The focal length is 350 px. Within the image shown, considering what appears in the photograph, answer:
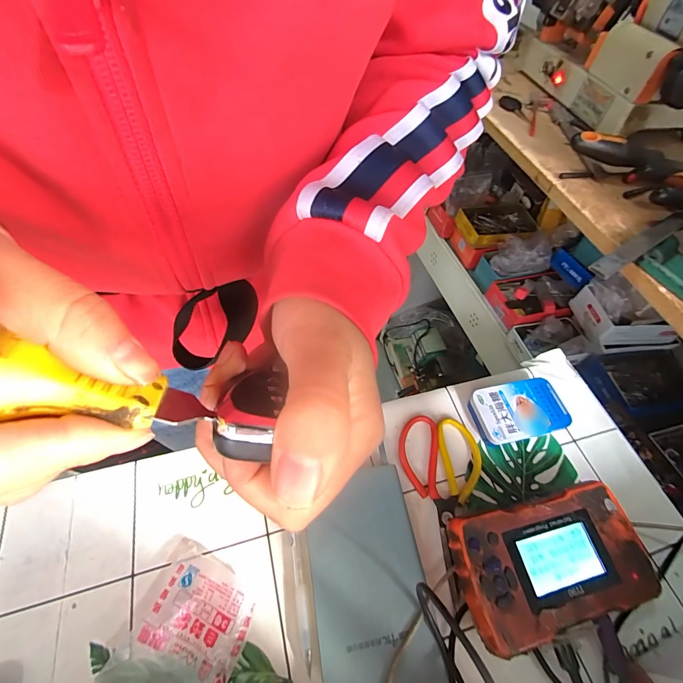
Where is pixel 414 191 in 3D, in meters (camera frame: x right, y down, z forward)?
(0.035, -0.072, 0.170)

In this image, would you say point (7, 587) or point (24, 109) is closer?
point (24, 109)

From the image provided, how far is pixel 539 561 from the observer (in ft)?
0.990

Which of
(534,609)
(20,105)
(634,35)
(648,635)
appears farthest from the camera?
(634,35)

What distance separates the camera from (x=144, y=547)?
32.4 cm

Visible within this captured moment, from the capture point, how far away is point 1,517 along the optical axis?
1.067 ft

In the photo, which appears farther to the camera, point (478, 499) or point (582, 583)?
point (478, 499)

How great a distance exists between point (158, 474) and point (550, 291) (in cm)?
71.1

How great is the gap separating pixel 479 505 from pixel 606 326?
40.9 cm

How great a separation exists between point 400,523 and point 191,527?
19.8 cm

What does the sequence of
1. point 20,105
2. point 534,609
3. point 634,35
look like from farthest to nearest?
point 634,35 → point 534,609 → point 20,105

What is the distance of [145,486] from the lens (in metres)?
0.351

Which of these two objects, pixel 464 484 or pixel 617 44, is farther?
pixel 617 44

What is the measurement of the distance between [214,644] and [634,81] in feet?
2.488

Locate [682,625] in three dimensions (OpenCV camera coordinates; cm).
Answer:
(30.3, 25.3, 31.4)

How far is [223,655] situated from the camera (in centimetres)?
27.1

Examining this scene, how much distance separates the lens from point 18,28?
89 millimetres

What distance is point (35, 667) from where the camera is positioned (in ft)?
0.892

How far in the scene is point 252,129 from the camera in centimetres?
13.4

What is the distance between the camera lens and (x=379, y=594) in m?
0.303

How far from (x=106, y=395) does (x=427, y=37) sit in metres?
0.231

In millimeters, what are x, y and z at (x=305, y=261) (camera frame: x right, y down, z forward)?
(-14, -31, 139)
